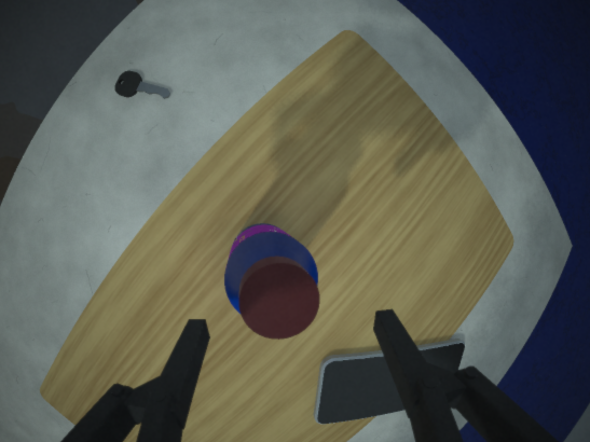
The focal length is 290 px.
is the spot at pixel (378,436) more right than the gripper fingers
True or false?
true
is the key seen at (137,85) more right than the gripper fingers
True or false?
false
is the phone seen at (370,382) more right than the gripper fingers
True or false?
true
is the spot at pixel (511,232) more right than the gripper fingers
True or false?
true
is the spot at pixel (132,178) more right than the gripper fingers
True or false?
false
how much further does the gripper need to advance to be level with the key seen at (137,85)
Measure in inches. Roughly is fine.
4
